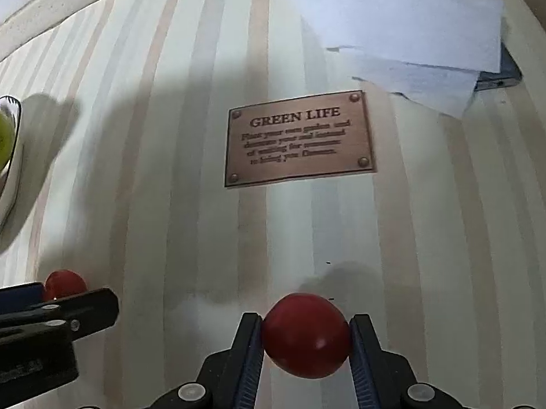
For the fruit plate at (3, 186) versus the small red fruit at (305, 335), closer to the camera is the small red fruit.
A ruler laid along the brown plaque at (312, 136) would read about 7.1 cm.
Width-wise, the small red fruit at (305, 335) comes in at 2.9 cm.
